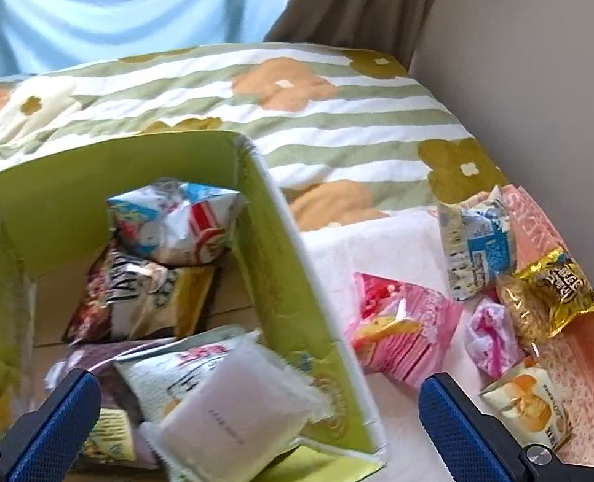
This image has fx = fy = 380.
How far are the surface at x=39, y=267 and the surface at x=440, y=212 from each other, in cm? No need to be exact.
44
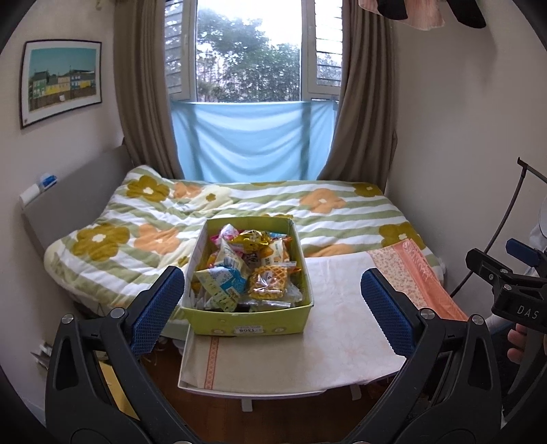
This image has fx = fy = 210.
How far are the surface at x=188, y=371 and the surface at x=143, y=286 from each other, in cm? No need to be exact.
52
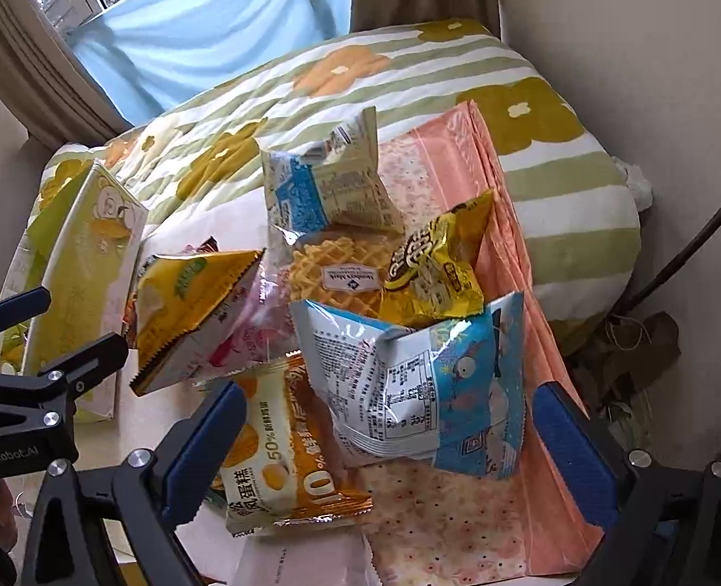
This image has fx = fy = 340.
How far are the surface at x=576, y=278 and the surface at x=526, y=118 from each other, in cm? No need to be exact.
34
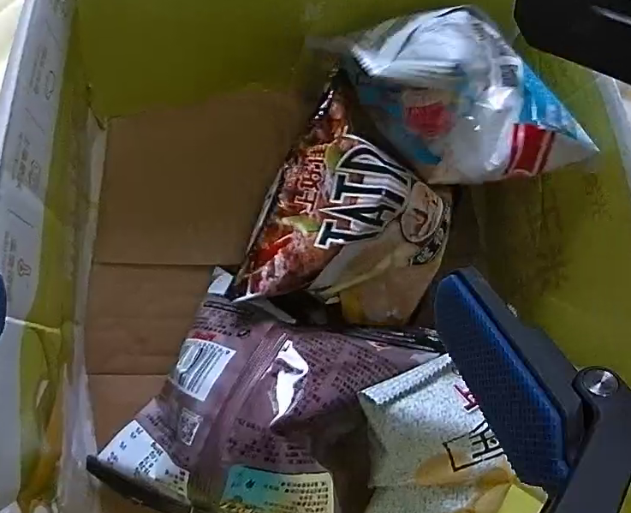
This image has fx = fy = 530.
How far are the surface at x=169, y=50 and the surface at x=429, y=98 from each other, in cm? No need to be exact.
13
